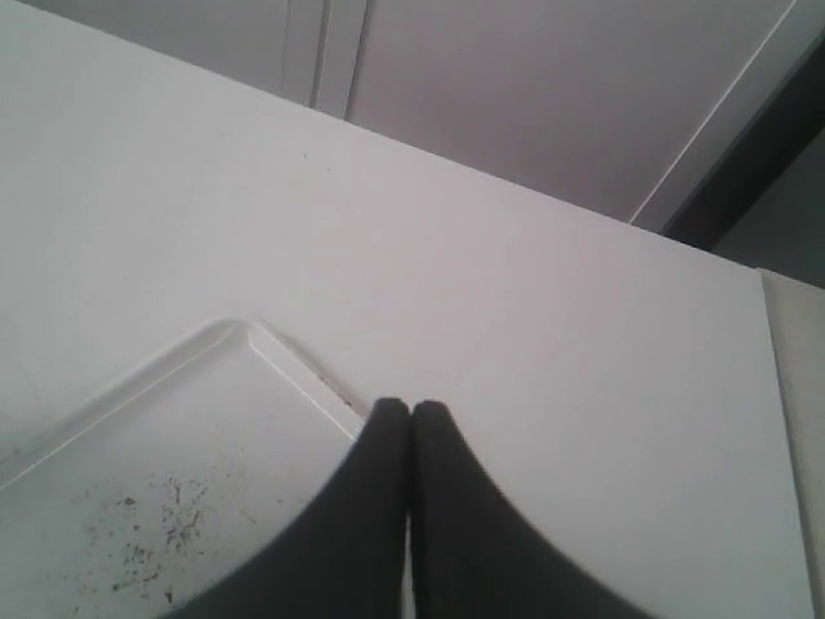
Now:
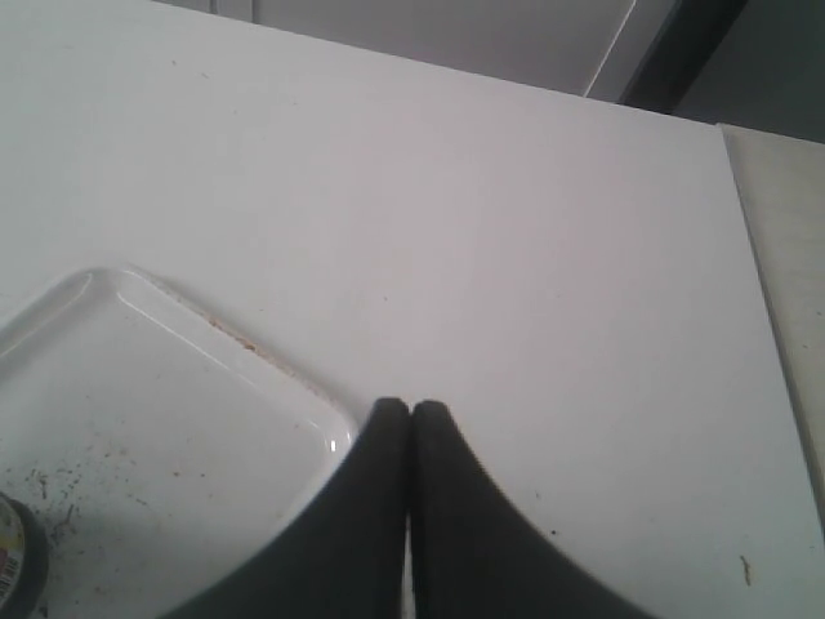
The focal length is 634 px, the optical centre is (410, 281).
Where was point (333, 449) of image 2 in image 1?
hidden
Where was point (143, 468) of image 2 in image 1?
[255, 491]
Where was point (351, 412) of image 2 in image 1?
hidden
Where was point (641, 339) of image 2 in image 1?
[675, 451]
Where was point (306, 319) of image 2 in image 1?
[393, 387]
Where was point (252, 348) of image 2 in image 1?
[349, 404]
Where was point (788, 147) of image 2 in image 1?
[819, 300]
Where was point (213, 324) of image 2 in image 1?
[321, 379]
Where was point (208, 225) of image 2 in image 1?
[321, 295]
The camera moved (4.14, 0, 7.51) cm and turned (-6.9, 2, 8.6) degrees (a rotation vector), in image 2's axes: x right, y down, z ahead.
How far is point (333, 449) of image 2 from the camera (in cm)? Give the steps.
In image 1: hidden, so can't triangulate
Estimated depth ≈ 33.1 cm
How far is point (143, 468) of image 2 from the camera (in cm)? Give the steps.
In image 1: (255, 491)
Lens distortion: small
Without the rotation = (255, 491) rotated by (6.9, -2, -8.6) degrees = (264, 432)
Shift in x = 264 - 143 = 121 px
Pixels from centre = 264 - 410 = -146 px
Depth = (focal length × move right - pixels from centre × move ahead) / shift = (634 × 4.14 - (-146) × 7.51) / 121 = (2624.76 - (-1096.46)) / 121 = 3721.22 / 121 = 30.8 cm
